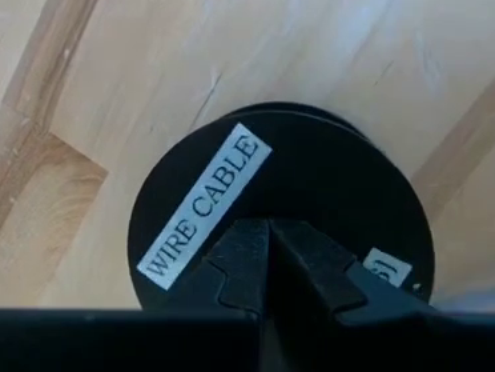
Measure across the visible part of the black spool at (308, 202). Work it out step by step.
True size ≈ 6.5 cm
Edge pixels: (133, 207), (418, 199)
Apparent size = √((418 - 133)² + (207 - 199)²) = 285 px
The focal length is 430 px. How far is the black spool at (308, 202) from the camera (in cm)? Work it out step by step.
Depth = focal length × true size / apparent size = 430 × 6.5 / 285 = 9.8 cm
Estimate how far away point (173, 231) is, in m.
0.102
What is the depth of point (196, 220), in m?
0.101
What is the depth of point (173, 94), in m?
0.128
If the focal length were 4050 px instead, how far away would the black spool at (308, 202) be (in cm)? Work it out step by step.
Depth = focal length × true size / apparent size = 4050 × 6.5 / 285 = 92.4 cm
